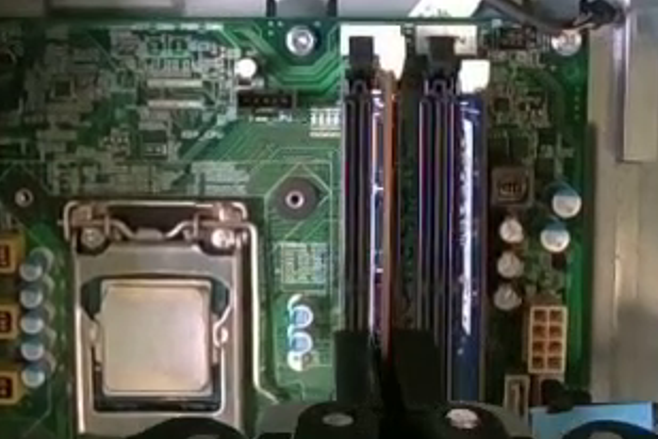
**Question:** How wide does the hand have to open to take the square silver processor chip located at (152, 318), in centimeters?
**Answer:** Just about 3.1 cm.

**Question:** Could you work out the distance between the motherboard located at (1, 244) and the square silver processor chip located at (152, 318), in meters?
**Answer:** I'd say 0.045 m.

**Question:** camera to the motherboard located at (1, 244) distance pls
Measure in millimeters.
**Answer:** 226 mm, roughly.

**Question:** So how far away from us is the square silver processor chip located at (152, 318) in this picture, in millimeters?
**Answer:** Maybe 230 mm.

